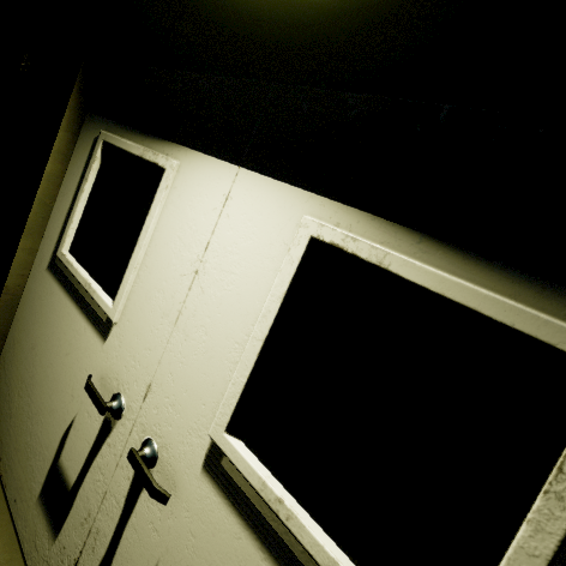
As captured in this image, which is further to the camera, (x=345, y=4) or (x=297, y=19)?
(x=297, y=19)

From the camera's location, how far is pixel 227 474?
126cm

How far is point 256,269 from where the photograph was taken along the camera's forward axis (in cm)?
127

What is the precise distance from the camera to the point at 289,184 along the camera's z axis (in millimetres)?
1229

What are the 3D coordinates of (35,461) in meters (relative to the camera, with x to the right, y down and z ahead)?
(-1.31, 0.92, 2.02)

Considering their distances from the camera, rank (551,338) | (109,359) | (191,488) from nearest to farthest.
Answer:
(551,338), (191,488), (109,359)

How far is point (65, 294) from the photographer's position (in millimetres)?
2073

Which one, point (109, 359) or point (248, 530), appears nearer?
point (248, 530)

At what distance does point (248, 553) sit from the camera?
46.4 inches

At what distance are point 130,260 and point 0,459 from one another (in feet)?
5.35

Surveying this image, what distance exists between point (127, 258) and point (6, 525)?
1597mm

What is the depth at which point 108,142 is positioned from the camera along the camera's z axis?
1968 millimetres

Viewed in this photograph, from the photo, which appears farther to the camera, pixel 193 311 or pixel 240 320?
pixel 193 311

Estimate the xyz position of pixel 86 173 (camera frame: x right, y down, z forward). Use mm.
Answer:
(-1128, -631, 2074)

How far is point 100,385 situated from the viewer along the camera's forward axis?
5.74ft

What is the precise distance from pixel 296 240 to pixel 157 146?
3.19ft

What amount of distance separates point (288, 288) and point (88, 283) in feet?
4.09

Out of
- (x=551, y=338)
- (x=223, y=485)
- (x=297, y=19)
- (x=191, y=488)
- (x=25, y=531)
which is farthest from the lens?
(x=25, y=531)

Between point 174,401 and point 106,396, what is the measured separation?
475 mm

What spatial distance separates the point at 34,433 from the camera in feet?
6.80

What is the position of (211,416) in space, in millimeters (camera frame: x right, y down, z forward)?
(-245, 441, 1321)

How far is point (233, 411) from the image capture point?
1.25m

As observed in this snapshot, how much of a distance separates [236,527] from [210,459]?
7.9 inches
